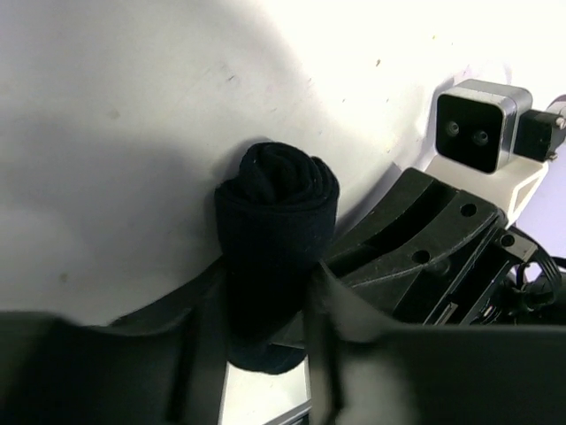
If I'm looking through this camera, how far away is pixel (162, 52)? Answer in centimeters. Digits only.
8.2
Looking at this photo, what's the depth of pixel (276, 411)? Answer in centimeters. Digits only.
31.6
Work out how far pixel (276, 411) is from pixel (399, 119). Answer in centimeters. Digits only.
27.7
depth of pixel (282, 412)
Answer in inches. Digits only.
13.1
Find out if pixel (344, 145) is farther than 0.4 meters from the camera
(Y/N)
N
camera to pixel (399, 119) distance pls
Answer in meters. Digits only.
0.175
